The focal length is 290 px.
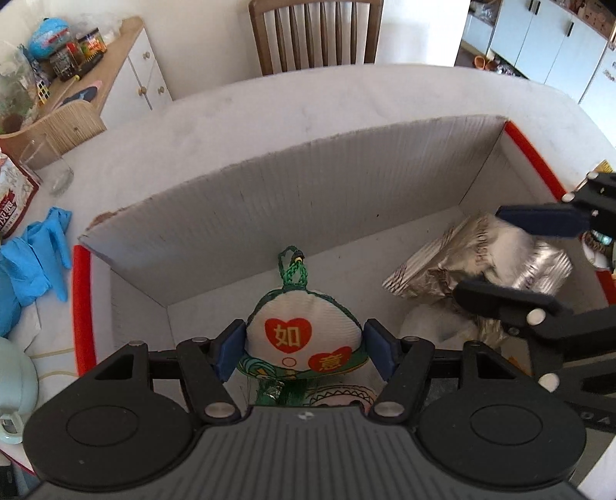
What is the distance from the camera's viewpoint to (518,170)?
152 millimetres

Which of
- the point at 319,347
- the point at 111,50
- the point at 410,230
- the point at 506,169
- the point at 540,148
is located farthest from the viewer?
the point at 111,50

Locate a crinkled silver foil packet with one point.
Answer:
[431,269]

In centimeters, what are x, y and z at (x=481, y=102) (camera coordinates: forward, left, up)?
(32.5, -26.1, 22.9)

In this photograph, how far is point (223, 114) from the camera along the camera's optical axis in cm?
31.3

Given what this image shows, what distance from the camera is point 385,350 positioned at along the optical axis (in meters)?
0.107

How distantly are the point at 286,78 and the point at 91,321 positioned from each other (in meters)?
0.370

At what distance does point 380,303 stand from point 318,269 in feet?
0.177

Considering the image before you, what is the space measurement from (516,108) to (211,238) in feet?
1.600

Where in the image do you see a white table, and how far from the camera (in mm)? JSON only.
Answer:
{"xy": [270, 115], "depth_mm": 307}

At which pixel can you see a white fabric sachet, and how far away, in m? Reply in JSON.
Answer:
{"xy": [300, 308], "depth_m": 0.127}

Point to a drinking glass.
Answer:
(58, 173)

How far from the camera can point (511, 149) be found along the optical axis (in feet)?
0.495

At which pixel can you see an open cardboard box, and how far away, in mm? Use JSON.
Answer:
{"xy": [308, 200], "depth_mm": 167}

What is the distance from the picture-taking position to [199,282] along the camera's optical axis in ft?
0.653

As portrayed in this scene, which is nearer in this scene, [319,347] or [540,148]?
[319,347]

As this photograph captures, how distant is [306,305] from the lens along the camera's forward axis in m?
0.127

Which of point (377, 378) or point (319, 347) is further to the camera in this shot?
point (377, 378)

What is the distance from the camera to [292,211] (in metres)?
0.171

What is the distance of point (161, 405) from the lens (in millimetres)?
57

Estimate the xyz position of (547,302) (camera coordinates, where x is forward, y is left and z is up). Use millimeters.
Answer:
(76, -88, -17)

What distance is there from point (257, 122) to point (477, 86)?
35.9 centimetres
